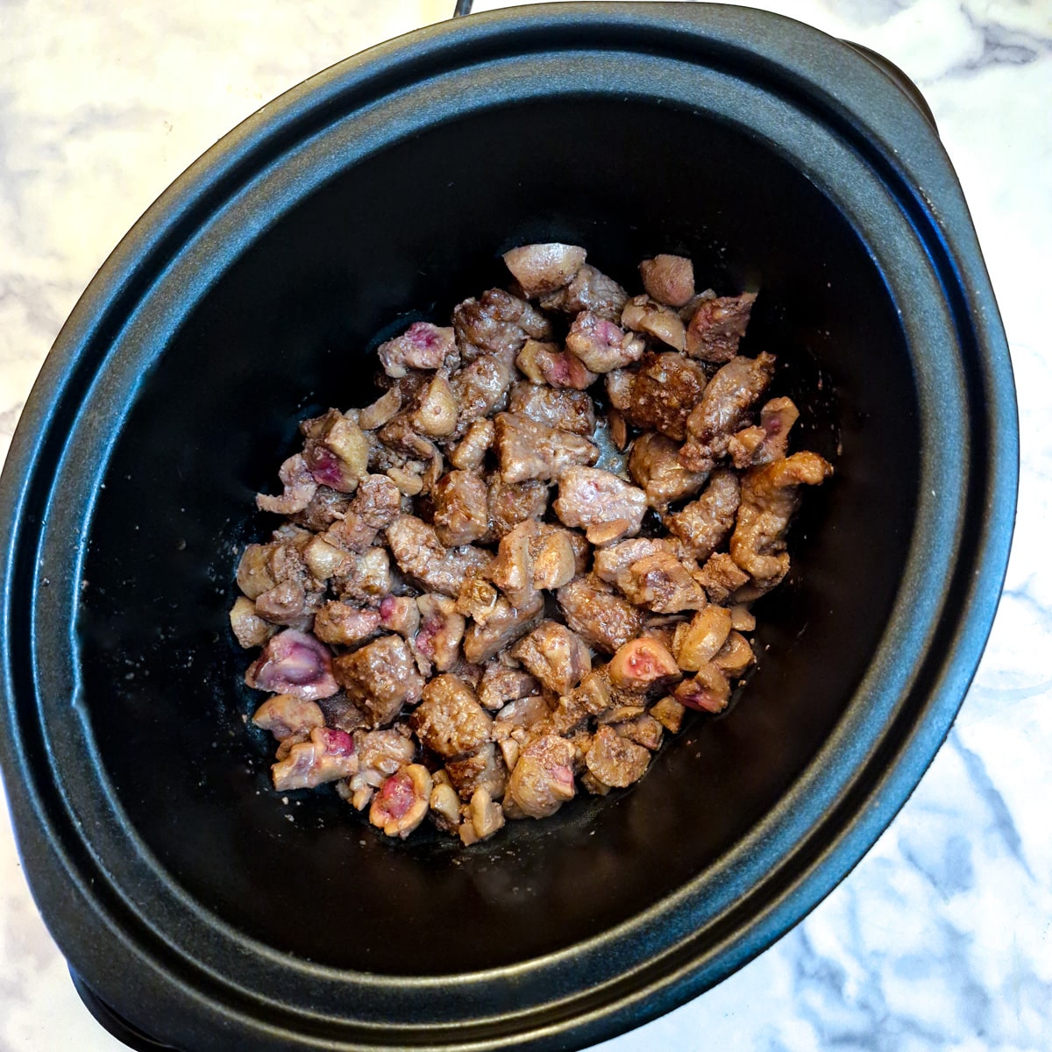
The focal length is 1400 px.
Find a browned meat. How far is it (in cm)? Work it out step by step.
Pixel: (772, 515)
Edge pixels: (748, 573), (799, 452)
Size in the image = sqrt((799 - 748)^2 + (573 - 452)^2) = 131 px
Real size ≈ 3.5 cm
Depth = focal length * real size / size in the image = 1400 * 3.5 / 131 = 37.4 cm
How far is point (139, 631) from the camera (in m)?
0.36
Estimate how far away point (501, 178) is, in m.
0.37
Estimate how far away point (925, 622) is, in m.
0.32
